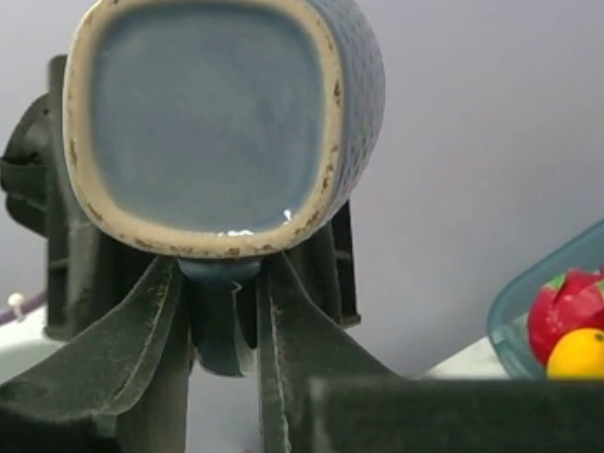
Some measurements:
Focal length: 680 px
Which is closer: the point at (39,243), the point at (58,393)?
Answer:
the point at (58,393)
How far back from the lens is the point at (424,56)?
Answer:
75.5 centimeters
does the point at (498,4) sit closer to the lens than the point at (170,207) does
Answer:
no
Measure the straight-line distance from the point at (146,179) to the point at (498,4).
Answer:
72.6 centimeters
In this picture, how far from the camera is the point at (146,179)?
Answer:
10.0 centimeters
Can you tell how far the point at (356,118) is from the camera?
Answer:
10.4 centimeters
